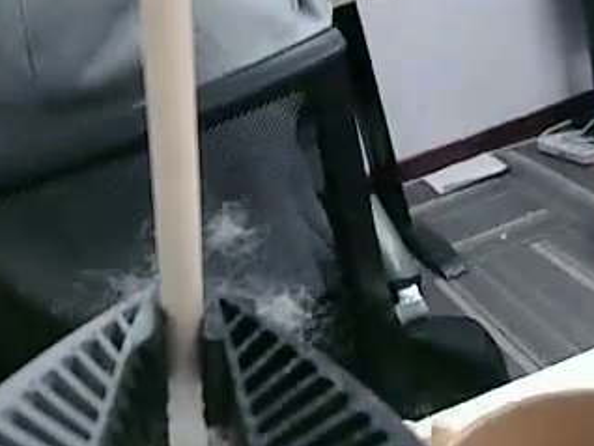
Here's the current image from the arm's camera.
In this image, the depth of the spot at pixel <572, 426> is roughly 0.22 m.
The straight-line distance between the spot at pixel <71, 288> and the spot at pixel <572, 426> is 0.55 m.
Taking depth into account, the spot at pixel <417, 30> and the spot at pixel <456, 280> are 0.72 m apart.
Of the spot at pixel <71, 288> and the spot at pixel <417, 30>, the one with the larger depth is the spot at pixel <417, 30>.
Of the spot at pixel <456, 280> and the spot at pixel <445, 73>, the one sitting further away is the spot at pixel <445, 73>.
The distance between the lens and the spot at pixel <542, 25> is 2.29 m.
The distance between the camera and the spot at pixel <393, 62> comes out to 2.23 m.
